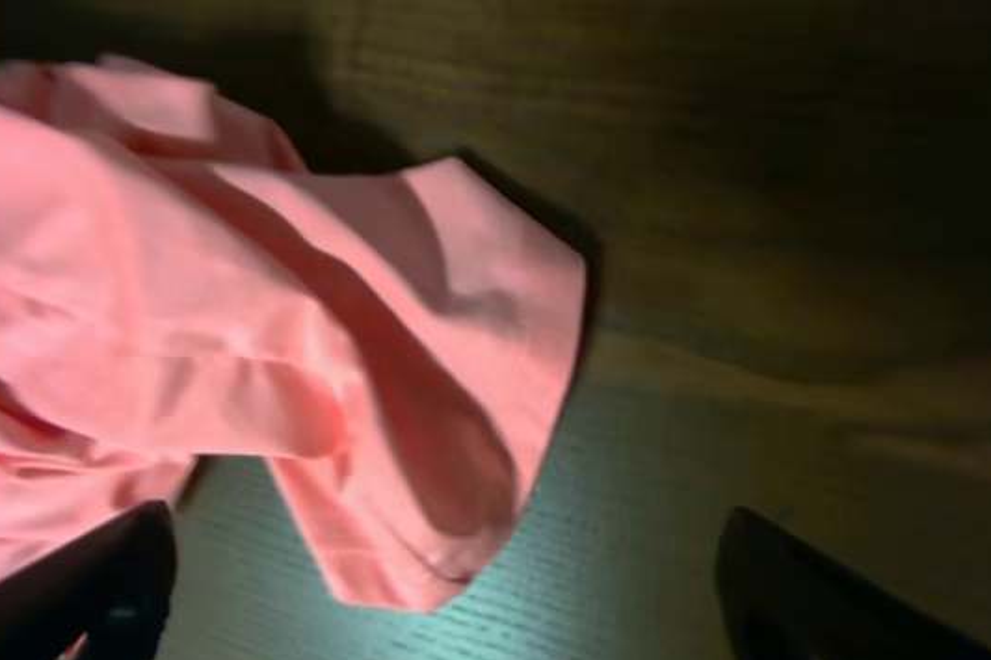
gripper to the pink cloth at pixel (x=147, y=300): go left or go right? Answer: Left for the pink cloth at pixel (x=147, y=300).
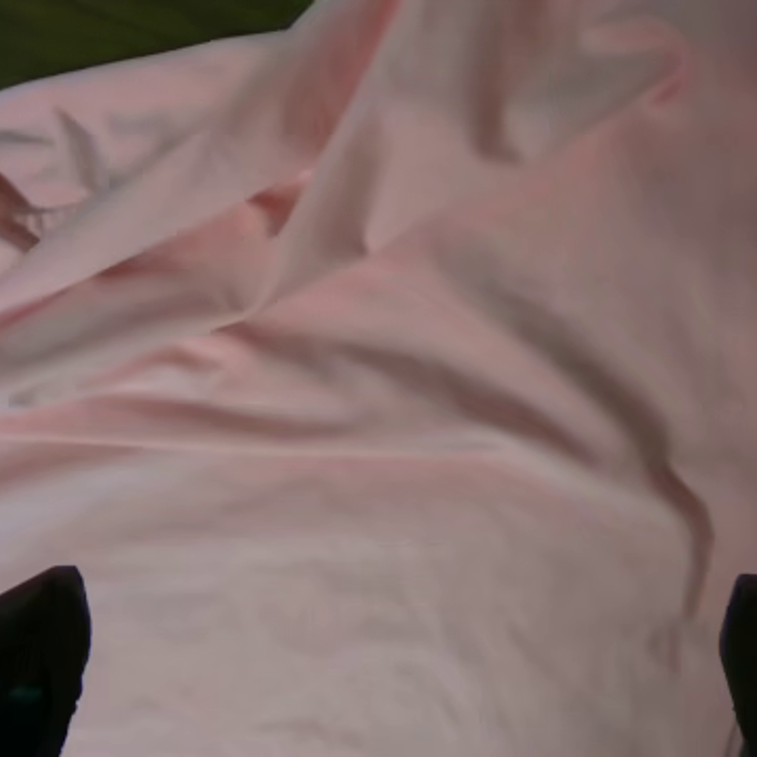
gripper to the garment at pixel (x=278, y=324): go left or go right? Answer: Left for the garment at pixel (x=278, y=324).
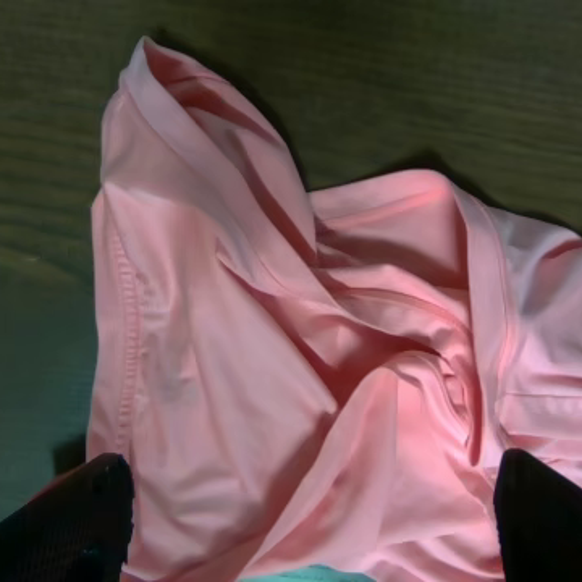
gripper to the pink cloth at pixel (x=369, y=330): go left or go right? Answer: Right for the pink cloth at pixel (x=369, y=330).
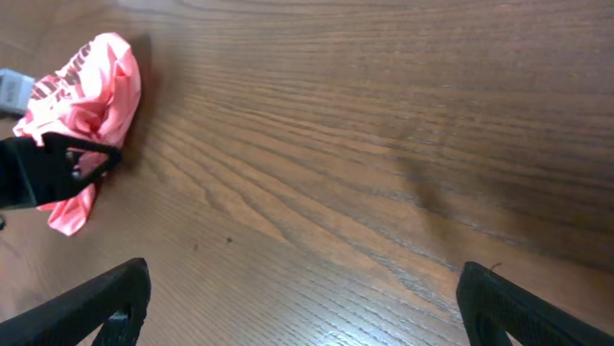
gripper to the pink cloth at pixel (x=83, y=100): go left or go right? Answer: Left for the pink cloth at pixel (x=83, y=100).
